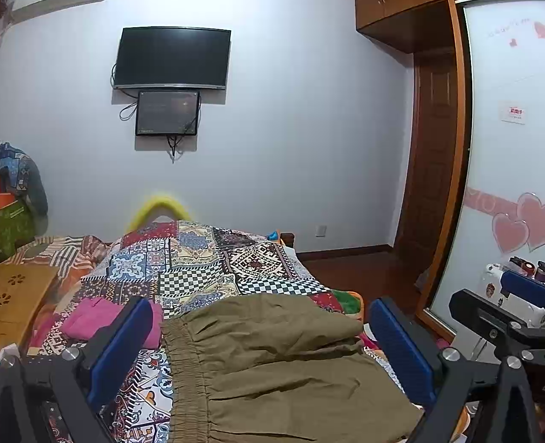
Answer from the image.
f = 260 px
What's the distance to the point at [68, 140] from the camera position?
1263mm
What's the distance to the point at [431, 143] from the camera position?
1892mm
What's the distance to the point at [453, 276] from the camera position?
1187mm
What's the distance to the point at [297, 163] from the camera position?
1908mm
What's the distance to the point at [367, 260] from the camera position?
2272mm
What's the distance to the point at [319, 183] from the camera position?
2032mm
